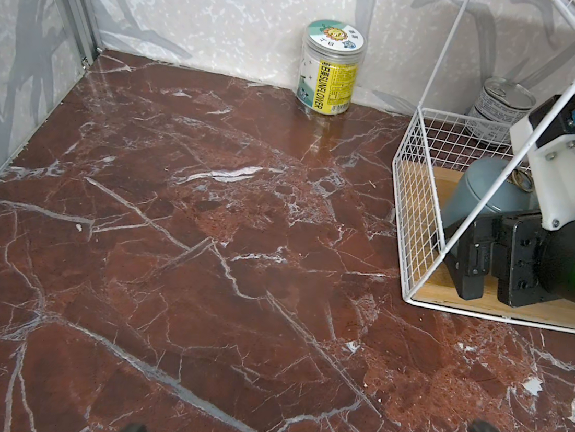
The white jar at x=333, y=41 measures 0.075 meters across.
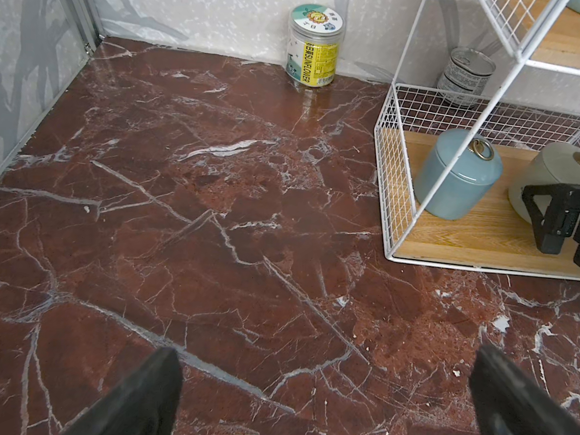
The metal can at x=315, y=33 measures 0.076 meters across.
